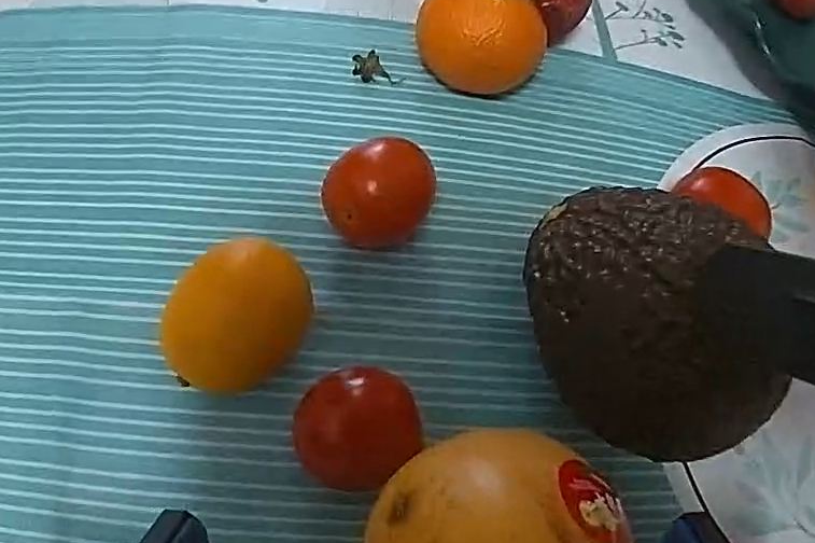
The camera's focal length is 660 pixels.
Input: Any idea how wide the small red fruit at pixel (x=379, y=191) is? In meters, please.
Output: It measures about 0.030 m.
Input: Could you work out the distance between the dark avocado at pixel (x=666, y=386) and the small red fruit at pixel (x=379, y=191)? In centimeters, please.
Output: Approximately 8.1 cm.
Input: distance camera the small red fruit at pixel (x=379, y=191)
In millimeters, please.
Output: It's 157 mm away.
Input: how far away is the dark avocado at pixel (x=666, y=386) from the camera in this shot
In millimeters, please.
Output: Maybe 126 mm.
